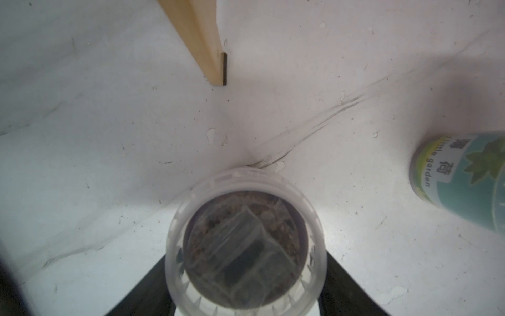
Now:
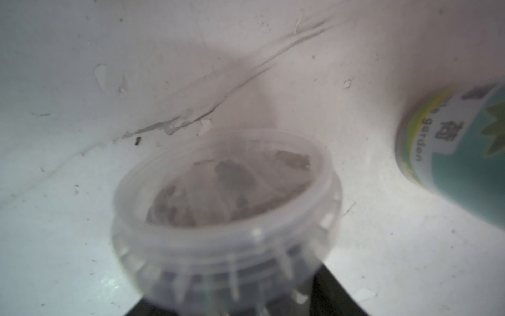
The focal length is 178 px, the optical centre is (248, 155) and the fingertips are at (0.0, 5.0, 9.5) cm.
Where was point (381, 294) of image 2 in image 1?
[411, 290]
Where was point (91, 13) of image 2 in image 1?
[209, 97]
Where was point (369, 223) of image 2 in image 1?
[397, 232]
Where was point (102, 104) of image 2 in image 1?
[209, 154]
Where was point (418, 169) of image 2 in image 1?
[428, 192]
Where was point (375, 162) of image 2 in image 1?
[398, 187]
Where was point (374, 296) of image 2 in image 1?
[406, 292]
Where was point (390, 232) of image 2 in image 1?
[413, 238]
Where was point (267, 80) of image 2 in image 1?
[322, 134]
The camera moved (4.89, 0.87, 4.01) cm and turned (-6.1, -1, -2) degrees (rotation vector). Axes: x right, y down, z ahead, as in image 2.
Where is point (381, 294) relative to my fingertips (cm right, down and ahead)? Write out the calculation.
Match in image 1: (411, 290)
Lens distortion: small
Without the rotation = (411, 290) rotated by (6.1, 1, 2) degrees = (400, 269)
Shift in y = 269 - 294 = -25 px
Pixels from centre = 269 - 155 = 114 px
Depth = (focal length * move down - pixels from centre * move ahead) / shift = (178 * 0.87 - 114 * 4.01) / (-25) = (154.86 - 457.14) / (-25) = -302.28 / (-25) = 12.1 cm
Right of the camera: about 9.1 cm
Down from the camera: about 8.9 cm
Offset = (right, down, depth) - fingertips = (9.1, 8.9, 12.1) - (0.0, 5.0, 9.5) = (9.1, 3.9, 2.6) cm
Between the fingers? no
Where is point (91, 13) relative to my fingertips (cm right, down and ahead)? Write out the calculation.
Match in image 1: (209, 97)
Lens distortion: small
Without the rotation = (209, 97) rotated by (6.1, 1, 2) degrees = (213, 74)
Shift in x = 213 - 91 = 122 px
Pixels from centre = 213 - 248 = -35 px
Depth = (focal length * move right - pixels from centre * move ahead) / shift = (178 * 4.89 - (-35) * 4.01) / 122 = (870.42 - (-140.35)) / 122 = 1010.77 / 122 = 8.3 cm
Right of the camera: about -7.4 cm
Down from the camera: about -6.2 cm
Offset = (right, down, depth) - fingertips = (-7.4, -6.2, 8.3) - (0.0, 5.0, 9.5) = (-7.4, -11.2, -1.2) cm
Between the fingers? no
